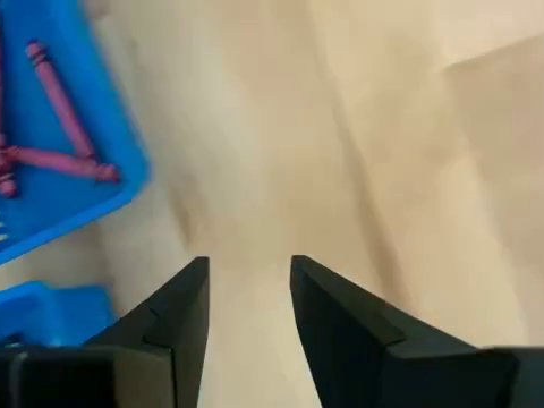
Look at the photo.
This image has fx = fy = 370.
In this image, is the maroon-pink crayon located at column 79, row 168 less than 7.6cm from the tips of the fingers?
Nope.
